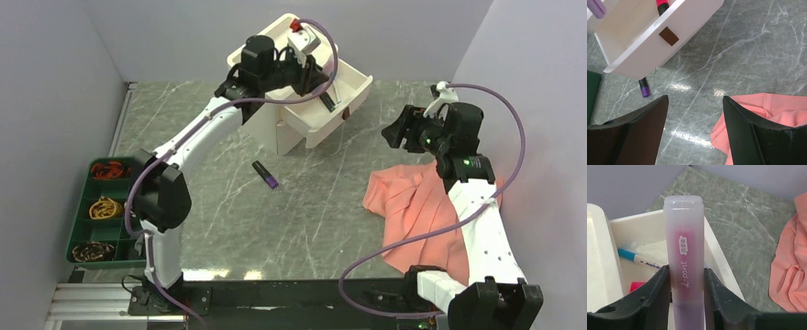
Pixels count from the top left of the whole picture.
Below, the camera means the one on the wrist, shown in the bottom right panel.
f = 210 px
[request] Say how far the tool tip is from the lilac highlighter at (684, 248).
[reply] The fingertips are 2.7 cm from the lilac highlighter at (684, 248).
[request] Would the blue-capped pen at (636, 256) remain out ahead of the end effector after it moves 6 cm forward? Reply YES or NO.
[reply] YES
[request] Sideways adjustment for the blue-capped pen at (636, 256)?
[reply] Maybe 8.9 cm to the left.
